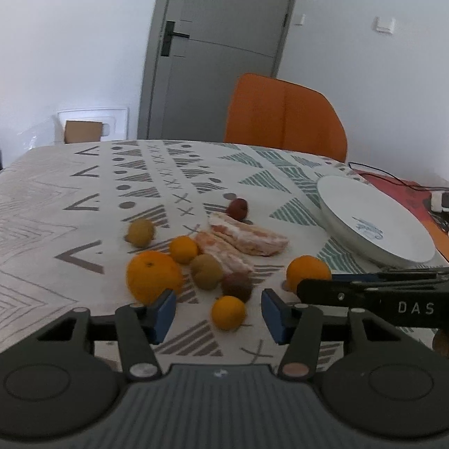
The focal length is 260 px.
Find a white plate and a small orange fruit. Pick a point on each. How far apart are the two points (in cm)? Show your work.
White plate: pixel (365, 218), depth ≈ 36.3 cm
Small orange fruit: pixel (305, 266), depth ≈ 19.6 cm
Difference across the image ≈ 16.8 cm
Depth difference = 36.3 - 19.6 = 16.7 cm
Straight-line distance = √(difference across the image² + depth difference²) = √(16.8² + 16.7²) = 23.7 cm
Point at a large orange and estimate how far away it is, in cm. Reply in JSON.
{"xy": [152, 271], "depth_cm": 17.3}
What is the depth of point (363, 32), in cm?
81.7
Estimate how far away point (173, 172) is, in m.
0.356
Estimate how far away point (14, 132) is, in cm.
117.7
